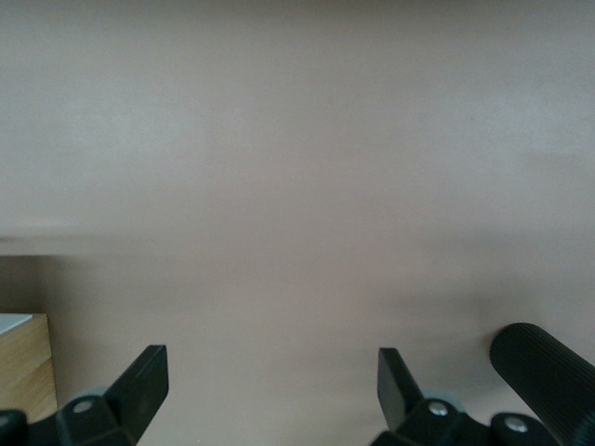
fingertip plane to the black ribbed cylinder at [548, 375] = 0.248 m
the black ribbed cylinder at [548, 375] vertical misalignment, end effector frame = 0.154 m down
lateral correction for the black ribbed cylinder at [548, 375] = Right
